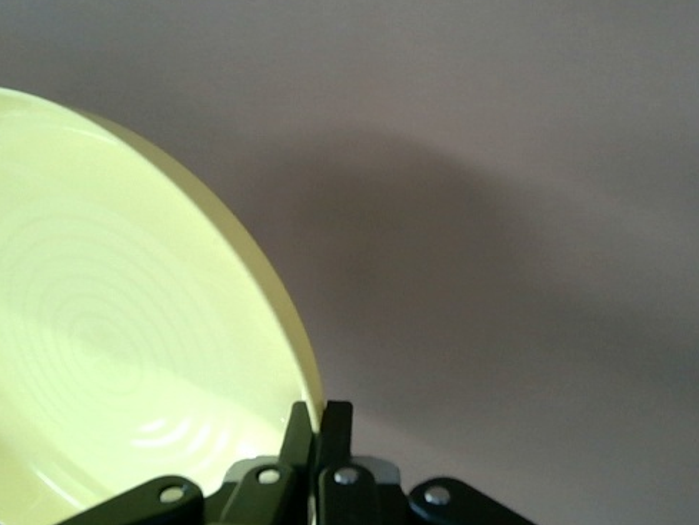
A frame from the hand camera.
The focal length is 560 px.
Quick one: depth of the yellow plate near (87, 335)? Around 191mm.
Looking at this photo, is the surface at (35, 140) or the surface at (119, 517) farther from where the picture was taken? That would be the surface at (35, 140).
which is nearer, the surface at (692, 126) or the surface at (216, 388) The closer one is the surface at (216, 388).
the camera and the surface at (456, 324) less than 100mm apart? no
